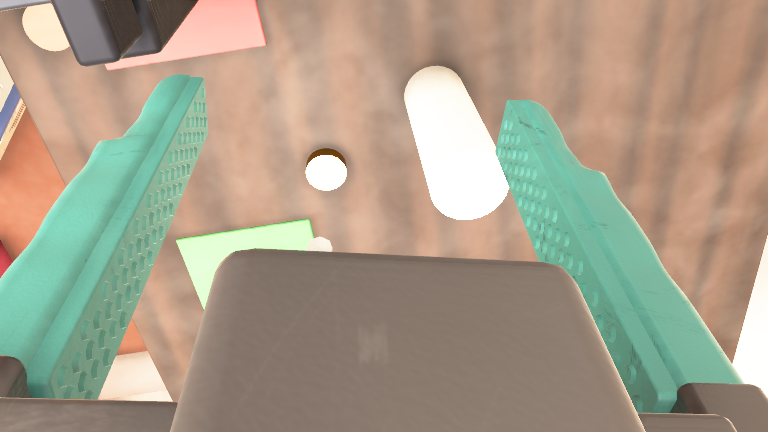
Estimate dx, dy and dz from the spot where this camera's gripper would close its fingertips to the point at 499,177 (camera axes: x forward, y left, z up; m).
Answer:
(0.130, -0.065, -0.009)

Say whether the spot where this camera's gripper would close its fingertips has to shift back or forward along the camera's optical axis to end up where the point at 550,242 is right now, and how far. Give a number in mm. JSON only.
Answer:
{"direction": "back", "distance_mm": 39}

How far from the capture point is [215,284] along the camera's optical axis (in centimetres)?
4.8

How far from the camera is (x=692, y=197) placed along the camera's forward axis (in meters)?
0.460

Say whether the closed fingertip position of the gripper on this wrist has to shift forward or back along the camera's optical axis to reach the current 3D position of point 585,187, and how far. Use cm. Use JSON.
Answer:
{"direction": "back", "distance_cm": 3.8}

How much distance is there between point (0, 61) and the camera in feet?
3.724

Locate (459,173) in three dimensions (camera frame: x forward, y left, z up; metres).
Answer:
(0.293, -0.037, 0.021)

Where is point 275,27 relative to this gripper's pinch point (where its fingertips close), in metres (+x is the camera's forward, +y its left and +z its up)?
(0.200, 0.059, 0.087)

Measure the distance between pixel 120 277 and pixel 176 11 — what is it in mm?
98

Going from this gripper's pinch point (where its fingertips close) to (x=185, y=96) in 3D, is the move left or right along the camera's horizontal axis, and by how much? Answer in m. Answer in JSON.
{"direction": "left", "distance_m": 0.041}

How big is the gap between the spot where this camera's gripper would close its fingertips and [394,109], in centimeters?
24.0

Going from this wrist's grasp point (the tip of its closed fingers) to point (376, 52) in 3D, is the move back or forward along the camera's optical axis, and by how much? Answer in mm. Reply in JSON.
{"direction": "forward", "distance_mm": 213}

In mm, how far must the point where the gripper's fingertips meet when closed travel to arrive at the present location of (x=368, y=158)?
254

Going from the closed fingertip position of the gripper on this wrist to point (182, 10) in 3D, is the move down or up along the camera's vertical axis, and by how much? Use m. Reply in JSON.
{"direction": "up", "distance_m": 0.032}

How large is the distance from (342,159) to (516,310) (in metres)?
0.370

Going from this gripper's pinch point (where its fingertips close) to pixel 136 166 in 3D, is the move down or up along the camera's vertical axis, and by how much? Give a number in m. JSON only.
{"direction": "down", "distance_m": 0.018}

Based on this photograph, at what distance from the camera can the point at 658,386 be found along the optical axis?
0.085 m

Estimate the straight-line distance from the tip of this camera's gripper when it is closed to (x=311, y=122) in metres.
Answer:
0.242

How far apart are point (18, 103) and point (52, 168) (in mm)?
275

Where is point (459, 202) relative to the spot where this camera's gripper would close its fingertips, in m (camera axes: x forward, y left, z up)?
(0.136, -0.046, -0.021)
